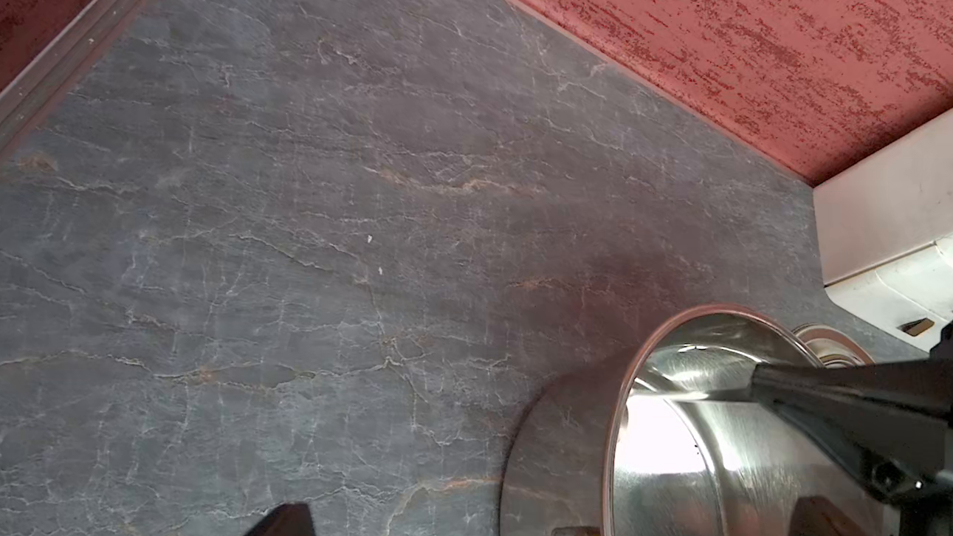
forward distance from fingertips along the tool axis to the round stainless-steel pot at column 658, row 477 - 27 centimeters.
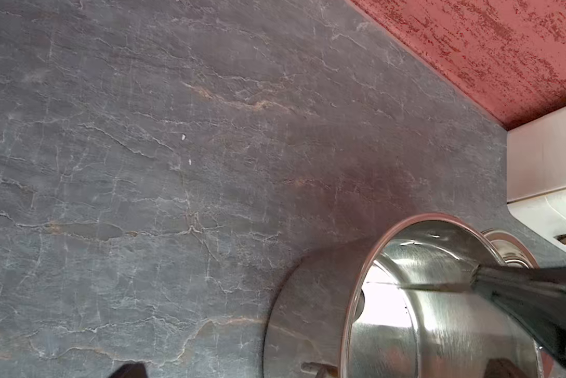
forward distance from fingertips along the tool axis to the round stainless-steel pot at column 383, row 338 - 27 centimeters.
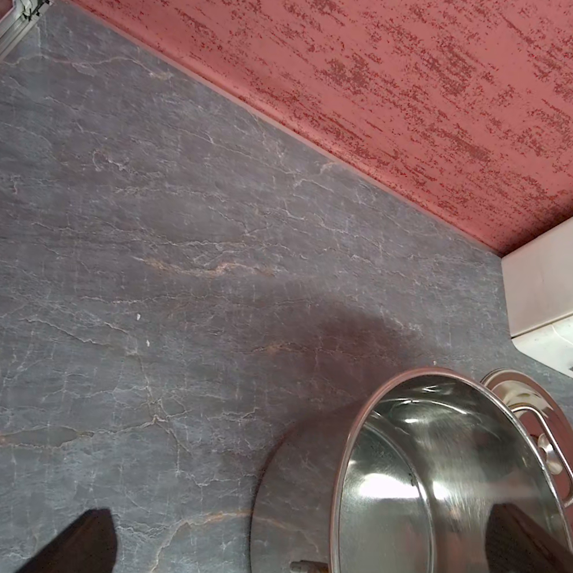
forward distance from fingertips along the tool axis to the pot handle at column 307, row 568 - 10 centimeters.
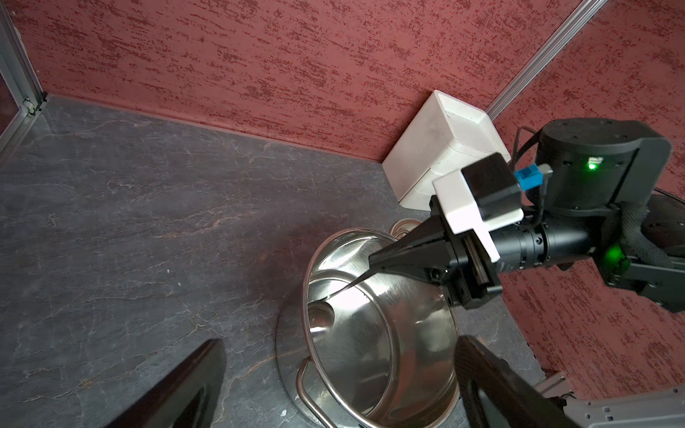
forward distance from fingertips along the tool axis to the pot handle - 7 centimeters.
